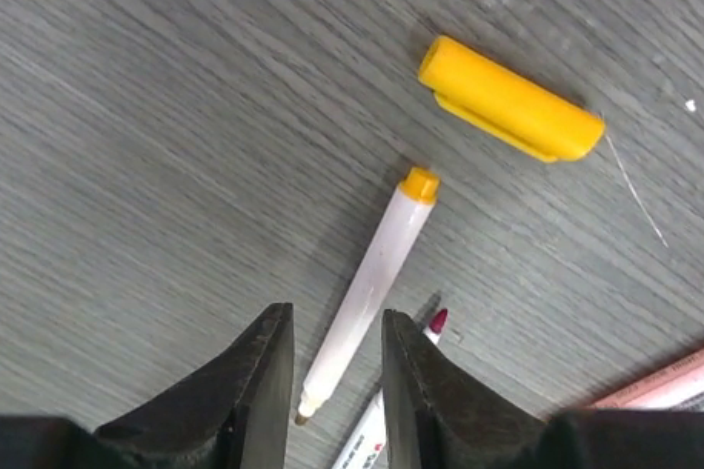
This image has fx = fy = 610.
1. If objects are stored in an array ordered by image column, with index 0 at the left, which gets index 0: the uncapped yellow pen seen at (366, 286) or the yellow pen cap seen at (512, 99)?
the uncapped yellow pen
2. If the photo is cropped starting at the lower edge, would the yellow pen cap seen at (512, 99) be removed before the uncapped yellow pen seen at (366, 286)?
no
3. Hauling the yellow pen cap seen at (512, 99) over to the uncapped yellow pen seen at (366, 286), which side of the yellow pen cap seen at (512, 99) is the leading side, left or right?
left
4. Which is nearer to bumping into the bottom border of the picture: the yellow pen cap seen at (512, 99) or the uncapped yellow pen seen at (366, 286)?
the uncapped yellow pen
